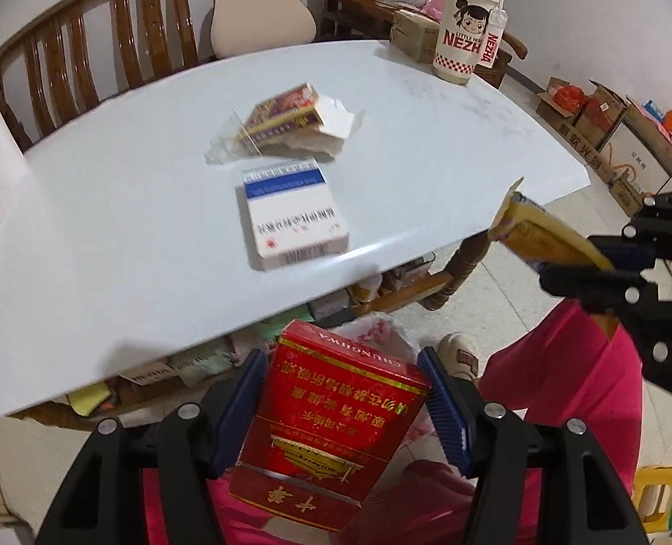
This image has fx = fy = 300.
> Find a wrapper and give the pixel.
(538, 237)
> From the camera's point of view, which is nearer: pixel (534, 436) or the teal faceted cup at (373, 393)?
I can't tell, because I don't see any teal faceted cup.
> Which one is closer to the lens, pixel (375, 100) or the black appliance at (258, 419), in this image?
No black appliance in view, so I can't say.
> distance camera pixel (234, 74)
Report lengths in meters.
I'd say 0.355 m.
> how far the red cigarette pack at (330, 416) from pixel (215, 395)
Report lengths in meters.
Roughly 0.040 m in a straight line.
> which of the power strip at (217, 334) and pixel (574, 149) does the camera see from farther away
The camera can't see the power strip from here.
